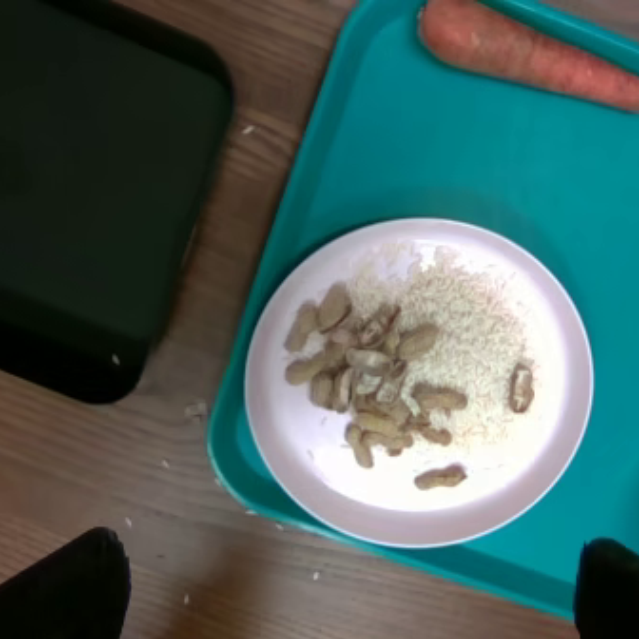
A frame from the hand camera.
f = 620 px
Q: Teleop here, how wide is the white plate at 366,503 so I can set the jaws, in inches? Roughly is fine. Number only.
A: 7
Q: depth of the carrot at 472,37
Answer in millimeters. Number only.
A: 281
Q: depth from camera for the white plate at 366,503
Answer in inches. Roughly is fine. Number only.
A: 14
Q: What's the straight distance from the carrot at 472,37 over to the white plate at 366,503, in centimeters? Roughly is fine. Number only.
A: 25
